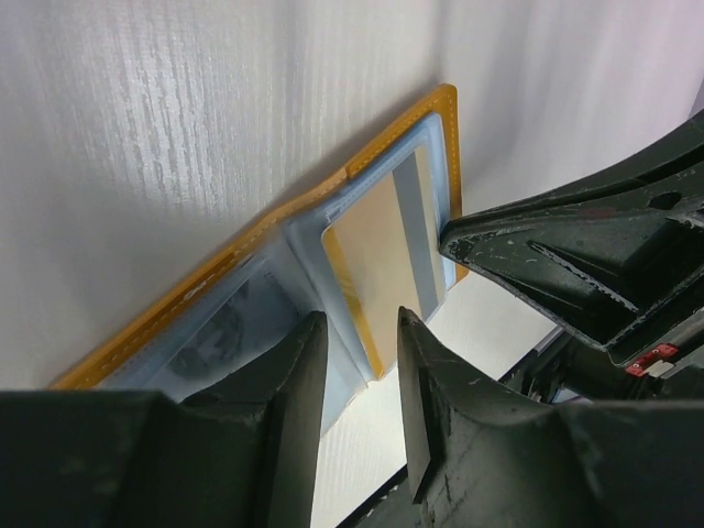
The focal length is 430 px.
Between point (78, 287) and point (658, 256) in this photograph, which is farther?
point (658, 256)

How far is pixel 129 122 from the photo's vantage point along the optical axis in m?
0.091

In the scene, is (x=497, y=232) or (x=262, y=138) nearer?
(x=262, y=138)

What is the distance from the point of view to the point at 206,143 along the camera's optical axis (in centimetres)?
10.5

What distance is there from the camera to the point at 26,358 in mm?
93

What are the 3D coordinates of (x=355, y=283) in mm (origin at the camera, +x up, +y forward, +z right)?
(-7, 153, -1)

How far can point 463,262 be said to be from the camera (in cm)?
18.5

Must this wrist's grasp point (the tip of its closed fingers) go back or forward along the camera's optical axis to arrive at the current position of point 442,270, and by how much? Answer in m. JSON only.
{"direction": "forward", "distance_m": 0.050}

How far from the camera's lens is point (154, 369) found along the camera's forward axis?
0.368 feet

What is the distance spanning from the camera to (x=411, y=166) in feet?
0.500

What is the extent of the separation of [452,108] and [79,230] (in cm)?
13.1

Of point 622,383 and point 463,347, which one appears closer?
point 463,347

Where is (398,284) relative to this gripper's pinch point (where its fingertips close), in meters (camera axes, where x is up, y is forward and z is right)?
(0.011, 0.024, 0.016)

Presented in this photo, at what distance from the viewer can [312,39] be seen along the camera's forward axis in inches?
4.53

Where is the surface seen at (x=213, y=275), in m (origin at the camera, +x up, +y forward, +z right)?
(-0.003, 0.118, -0.039)

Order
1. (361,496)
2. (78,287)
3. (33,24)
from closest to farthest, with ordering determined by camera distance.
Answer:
(33,24), (78,287), (361,496)

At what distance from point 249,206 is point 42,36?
5.6 cm

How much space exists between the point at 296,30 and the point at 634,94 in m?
0.332

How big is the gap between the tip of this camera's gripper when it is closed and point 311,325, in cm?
2.8

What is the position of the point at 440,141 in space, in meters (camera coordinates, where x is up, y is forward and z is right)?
(0.046, 0.161, 0.031)

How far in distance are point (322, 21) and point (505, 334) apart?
267 millimetres

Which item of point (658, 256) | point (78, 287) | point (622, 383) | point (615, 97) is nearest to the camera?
point (78, 287)

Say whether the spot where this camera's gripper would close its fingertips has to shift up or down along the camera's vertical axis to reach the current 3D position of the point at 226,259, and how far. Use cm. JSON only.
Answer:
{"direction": "up", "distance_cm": 2.1}

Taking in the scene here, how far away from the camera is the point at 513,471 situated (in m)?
0.041

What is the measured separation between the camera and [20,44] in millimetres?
74

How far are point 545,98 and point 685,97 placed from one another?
1.228 feet

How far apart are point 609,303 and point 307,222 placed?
13.4 centimetres
